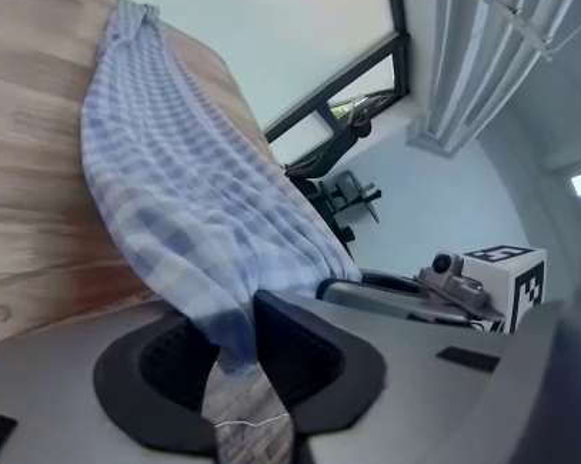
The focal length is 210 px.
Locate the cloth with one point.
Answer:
[184,202]

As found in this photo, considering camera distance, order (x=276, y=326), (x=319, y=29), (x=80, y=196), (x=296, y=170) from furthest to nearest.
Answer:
(x=296, y=170) > (x=319, y=29) > (x=80, y=196) > (x=276, y=326)

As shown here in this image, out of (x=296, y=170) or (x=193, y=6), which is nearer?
(x=193, y=6)

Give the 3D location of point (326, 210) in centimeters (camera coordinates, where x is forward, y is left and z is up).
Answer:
(176.5, -28.9, 16.7)

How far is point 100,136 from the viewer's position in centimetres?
13.4

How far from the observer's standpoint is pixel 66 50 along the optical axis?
115 millimetres

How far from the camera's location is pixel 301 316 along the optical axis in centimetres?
9.2

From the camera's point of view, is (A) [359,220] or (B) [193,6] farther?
(A) [359,220]

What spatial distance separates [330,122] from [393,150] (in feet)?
4.799

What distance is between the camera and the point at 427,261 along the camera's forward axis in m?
2.971

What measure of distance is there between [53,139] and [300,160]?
8.641 ft

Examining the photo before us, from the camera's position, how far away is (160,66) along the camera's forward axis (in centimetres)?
24.1

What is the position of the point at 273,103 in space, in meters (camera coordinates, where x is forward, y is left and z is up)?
(1.478, 0.096, 0.987)

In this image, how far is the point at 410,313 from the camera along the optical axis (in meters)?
0.139

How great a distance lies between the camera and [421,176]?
288.9 cm

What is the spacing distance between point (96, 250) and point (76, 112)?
158mm

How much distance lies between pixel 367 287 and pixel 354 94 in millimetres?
2482

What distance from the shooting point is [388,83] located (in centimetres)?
201.1
